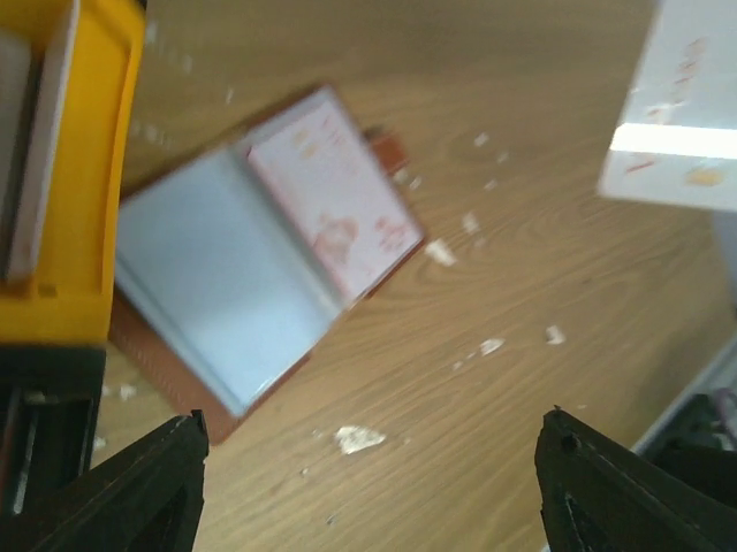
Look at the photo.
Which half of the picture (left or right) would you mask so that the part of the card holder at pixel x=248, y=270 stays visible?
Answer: right
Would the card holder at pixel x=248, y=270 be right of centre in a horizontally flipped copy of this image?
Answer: yes
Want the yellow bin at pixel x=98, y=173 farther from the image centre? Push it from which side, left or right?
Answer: right
